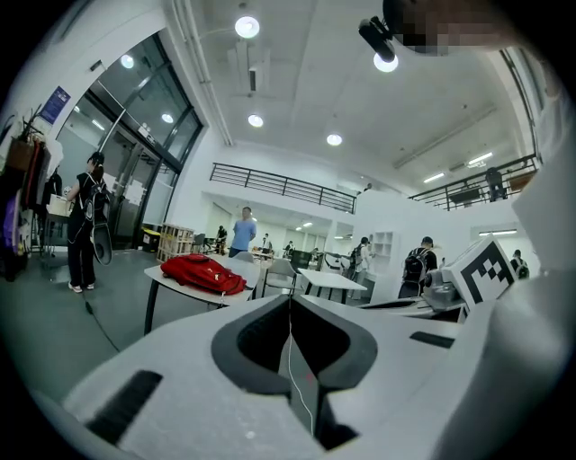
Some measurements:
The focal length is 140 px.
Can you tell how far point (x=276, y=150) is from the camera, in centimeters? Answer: 504.3 cm
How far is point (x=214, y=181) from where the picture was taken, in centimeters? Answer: 464.8 cm
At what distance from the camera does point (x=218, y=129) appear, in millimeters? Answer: 4082 mm
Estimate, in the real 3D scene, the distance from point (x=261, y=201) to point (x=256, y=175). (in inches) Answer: 40.6 in
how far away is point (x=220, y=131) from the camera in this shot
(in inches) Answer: 163.4 in
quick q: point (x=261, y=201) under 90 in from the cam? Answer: no
